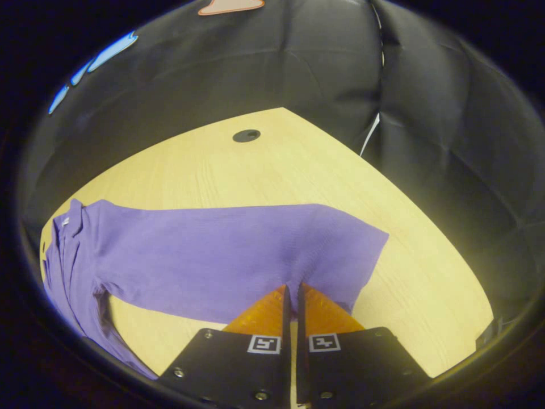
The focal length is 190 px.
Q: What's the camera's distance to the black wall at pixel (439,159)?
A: 0.295 m
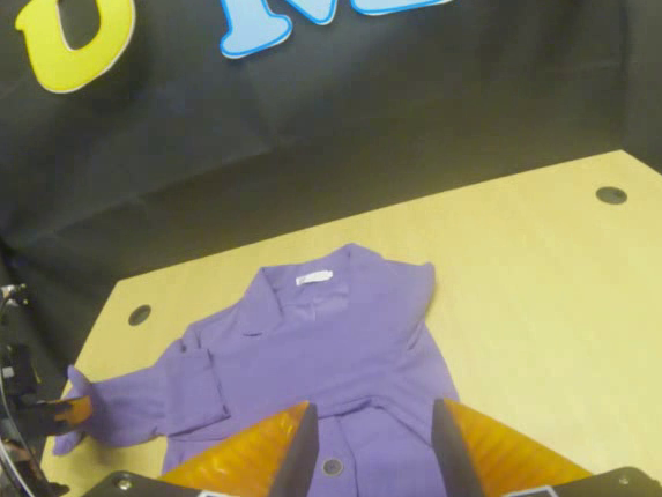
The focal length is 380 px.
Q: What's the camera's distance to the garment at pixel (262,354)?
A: 0.451 m
